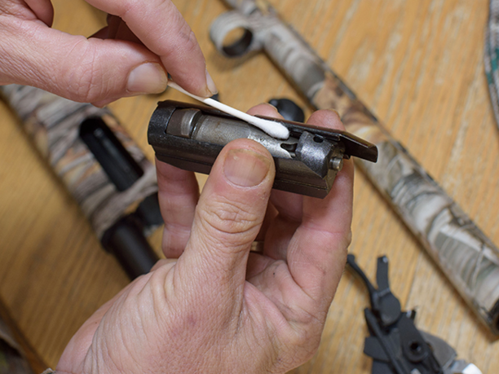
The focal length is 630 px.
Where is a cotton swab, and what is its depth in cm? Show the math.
Position in the image: (240, 115)
Endpoints: (167, 84), (287, 135)
Span in the image = sqrt((287 - 167)^2 + (135 - 84)^2) = 130 px
Real span ≈ 4.8 cm
Distance = focal length * real span / span in the image = 630 * 4.8 / 130 = 23.3 cm
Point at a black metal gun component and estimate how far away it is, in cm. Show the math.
Position in the image: (221, 129)
Endpoints: (147, 129), (375, 160)
Span in the image = sqrt((375 - 147)^2 + (160 - 129)^2) = 230 px
Real span ≈ 8.6 cm
Distance = focal length * real span / span in the image = 630 * 8.6 / 230 = 23.6 cm
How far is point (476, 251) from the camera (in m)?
0.31
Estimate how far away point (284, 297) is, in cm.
25.5
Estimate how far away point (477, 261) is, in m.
0.31
